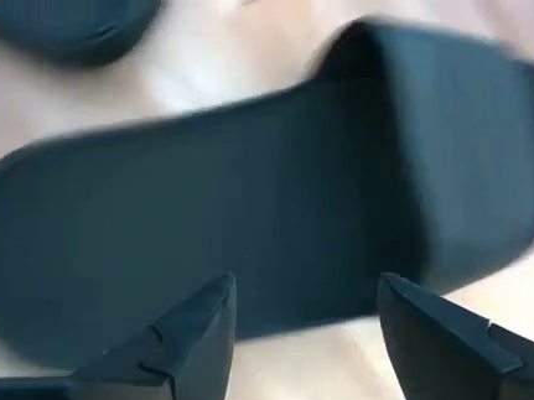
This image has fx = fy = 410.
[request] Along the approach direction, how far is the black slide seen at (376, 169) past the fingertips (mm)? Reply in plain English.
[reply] The approach depth from the fingertips to the black slide seen at (376, 169) is about 67 mm.
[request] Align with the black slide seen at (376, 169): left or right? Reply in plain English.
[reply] With the gripper as reference, the black slide seen at (376, 169) sits to the right.
